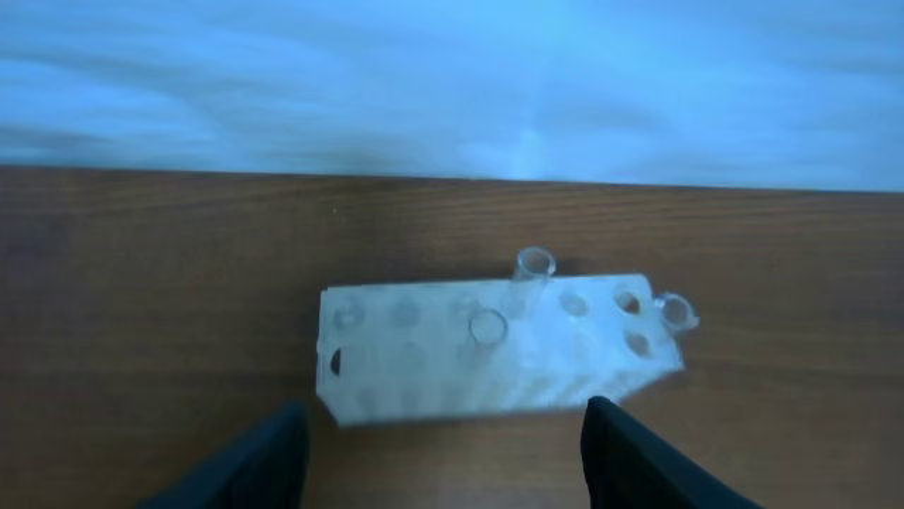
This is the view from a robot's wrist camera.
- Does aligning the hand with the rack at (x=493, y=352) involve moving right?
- Yes
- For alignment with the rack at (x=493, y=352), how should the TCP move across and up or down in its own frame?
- Move 2.2 centimetres to the right and 7.1 centimetres down.
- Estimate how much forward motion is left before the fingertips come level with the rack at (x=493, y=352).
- Still 11.5 centimetres.
